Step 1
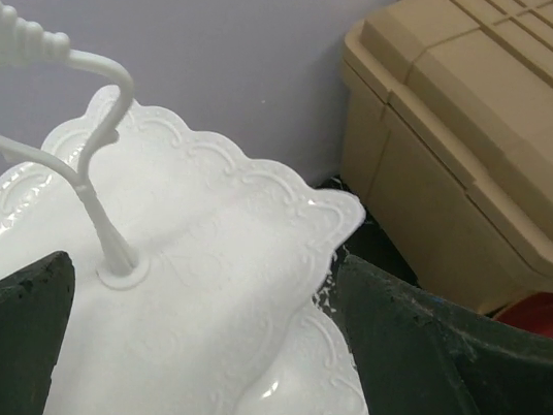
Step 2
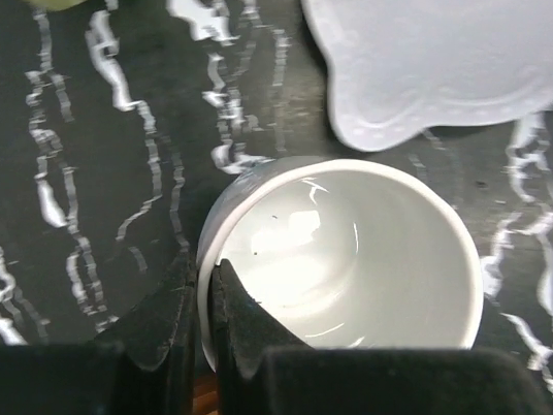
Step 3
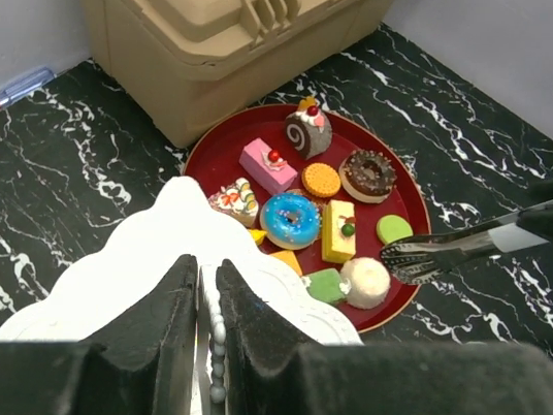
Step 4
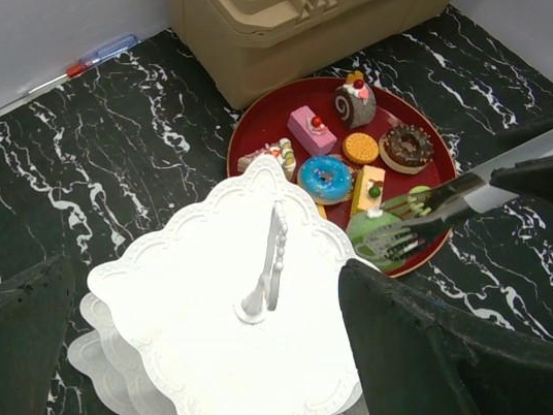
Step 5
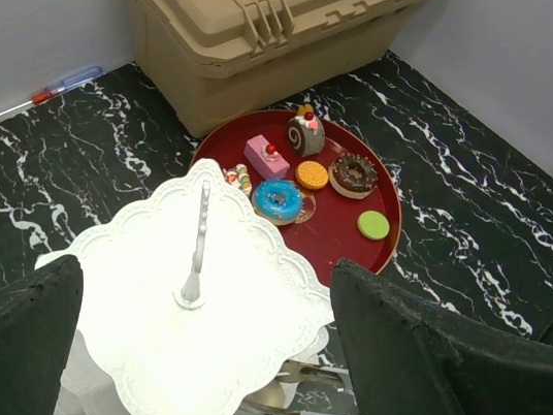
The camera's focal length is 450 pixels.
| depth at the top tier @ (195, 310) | 28.2 cm |
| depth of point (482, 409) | 7.1 cm |
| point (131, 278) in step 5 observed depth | 28.0 cm |
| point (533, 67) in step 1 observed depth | 30.3 cm |
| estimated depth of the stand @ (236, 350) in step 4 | 25.7 cm |
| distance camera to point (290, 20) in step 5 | 53.5 cm |
